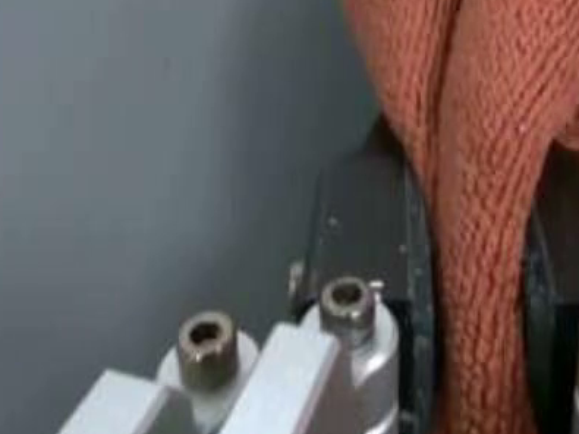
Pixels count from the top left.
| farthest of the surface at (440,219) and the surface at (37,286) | the surface at (37,286) |
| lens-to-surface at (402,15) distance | 0.116 m |
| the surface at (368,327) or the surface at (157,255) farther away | the surface at (157,255) |
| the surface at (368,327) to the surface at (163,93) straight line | 0.110 m |
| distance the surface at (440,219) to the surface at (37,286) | 0.094 m |
